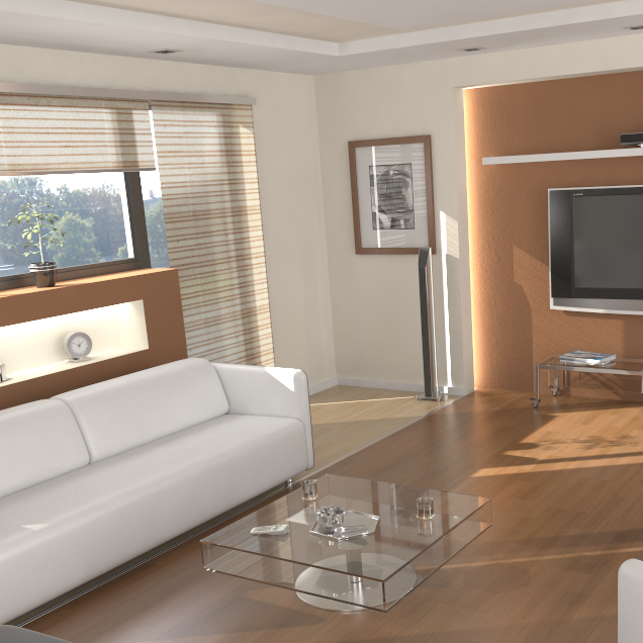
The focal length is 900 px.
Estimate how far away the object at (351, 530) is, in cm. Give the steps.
Opposite edges: (333, 532), (368, 530)
Real size ~ 14.6 cm
Size in the image = sqrt((368 - 333)**2 + (532 - 530)**2) = 35 px
Depth = focal length * real size / size in the image = 900 * 14.6 / 35 = 375.4 cm
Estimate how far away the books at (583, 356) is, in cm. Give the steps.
Opposite edges: (559, 355), (613, 360)
Real size ~ 39.4 cm
Size in the image = sqrt((613 - 559)**2 + (360 - 355)**2) = 54 px
Depth = focal length * real size / size in the image = 900 * 39.4 / 54 = 656.7 cm
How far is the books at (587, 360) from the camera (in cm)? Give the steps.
Opposite edges: (560, 360), (615, 360)
Real size ~ 39.5 cm
Size in the image = 615 - 560 = 55 px
Depth = focal length * real size / size in the image = 900 * 39.5 / 55 = 646.4 cm
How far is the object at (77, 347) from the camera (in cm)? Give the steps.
Opposite edges: (78, 331), (77, 360)
Real size ~ 17.4 cm
Size in the image = sqrt((78 - 77)**2 + (360 - 331)**2) = 29 px
Depth = focal length * real size / size in the image = 900 * 17.4 / 29 = 540.0 cm
